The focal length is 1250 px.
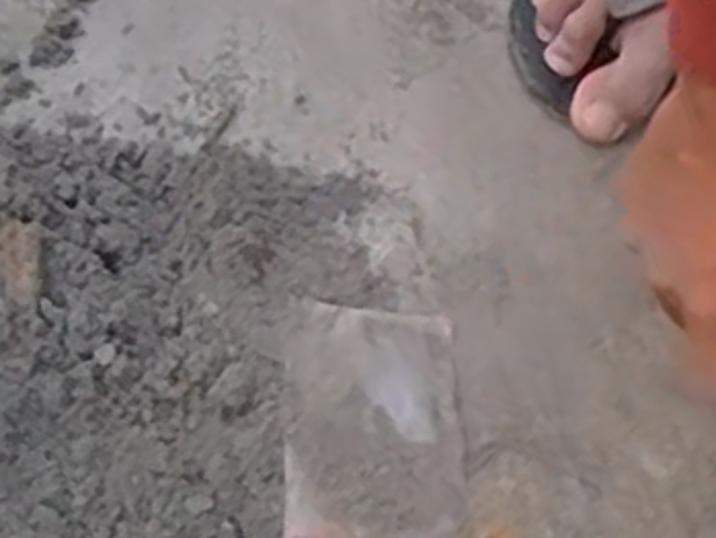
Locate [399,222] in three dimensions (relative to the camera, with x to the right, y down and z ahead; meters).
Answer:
(0.020, -0.023, 0.632)

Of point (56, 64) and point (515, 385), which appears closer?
point (515, 385)

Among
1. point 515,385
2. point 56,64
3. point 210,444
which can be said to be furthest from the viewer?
point 56,64

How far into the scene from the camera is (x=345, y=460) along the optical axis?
0.56 m

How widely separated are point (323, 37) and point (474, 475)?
251mm

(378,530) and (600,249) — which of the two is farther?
(600,249)

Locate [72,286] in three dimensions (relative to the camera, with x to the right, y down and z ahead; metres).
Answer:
(-0.130, 0.008, 0.567)

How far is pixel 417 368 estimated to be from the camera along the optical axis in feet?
1.94

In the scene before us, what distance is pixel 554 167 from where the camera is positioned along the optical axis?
65.7 centimetres

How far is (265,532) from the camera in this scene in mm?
544

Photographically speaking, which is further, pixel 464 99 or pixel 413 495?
pixel 464 99

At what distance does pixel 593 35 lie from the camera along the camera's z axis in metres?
0.66

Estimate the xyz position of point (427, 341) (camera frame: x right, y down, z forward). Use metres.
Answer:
(0.033, 0.035, 0.601)

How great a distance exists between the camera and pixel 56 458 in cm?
55.2

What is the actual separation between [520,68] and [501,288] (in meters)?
0.12

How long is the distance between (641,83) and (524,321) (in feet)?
0.45

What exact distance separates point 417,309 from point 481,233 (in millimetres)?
57

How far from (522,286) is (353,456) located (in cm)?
12.8

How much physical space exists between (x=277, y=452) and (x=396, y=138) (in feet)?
0.62

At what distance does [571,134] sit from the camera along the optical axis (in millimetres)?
664

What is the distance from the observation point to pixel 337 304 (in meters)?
0.59

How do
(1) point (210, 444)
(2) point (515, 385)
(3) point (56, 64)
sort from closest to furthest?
1. (1) point (210, 444)
2. (2) point (515, 385)
3. (3) point (56, 64)

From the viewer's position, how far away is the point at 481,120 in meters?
0.66
